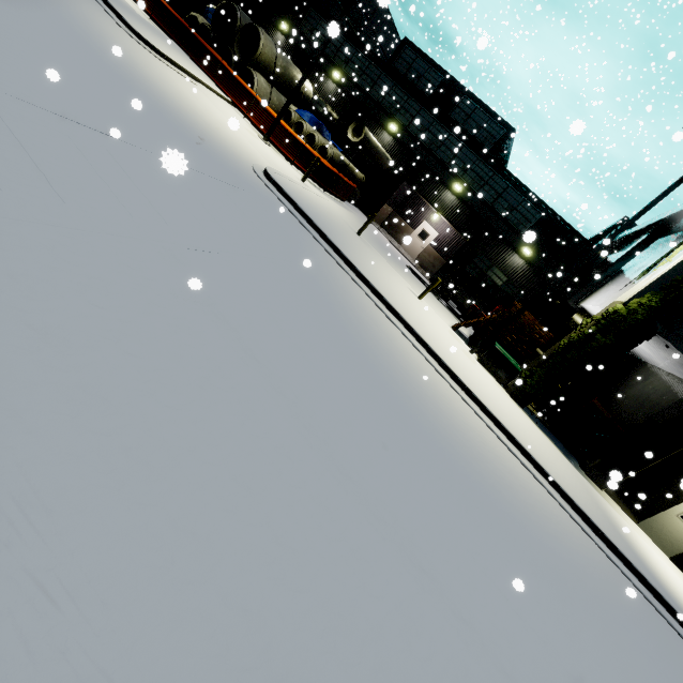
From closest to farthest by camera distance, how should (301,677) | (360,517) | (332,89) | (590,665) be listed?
(301,677) < (360,517) < (590,665) < (332,89)

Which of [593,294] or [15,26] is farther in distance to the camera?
[593,294]

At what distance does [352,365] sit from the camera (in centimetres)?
635

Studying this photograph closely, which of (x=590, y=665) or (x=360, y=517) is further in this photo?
(x=590, y=665)

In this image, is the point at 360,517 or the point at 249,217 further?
the point at 249,217

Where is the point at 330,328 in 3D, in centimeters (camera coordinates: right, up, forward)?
(-23, 27, 684)

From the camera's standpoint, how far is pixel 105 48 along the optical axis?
9.83 meters

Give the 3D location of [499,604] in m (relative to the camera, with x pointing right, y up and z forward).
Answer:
(2.03, -3.38, 4.40)

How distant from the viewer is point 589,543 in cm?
852

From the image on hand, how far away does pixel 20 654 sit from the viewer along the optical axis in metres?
1.65

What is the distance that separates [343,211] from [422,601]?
18066 millimetres

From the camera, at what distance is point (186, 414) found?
126 inches

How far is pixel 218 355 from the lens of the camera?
4047 mm

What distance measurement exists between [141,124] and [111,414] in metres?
7.72

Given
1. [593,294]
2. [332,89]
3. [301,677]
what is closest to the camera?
[301,677]

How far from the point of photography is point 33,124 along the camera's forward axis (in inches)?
188

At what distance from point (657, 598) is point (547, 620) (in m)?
6.86

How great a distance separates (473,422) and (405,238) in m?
5.90

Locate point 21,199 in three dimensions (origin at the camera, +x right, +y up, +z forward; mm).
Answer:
(-3410, 1514, 3653)

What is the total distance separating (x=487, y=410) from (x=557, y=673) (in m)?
6.18

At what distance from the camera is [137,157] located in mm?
6299

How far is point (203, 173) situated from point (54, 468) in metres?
8.45

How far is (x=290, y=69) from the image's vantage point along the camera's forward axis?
68.9 ft
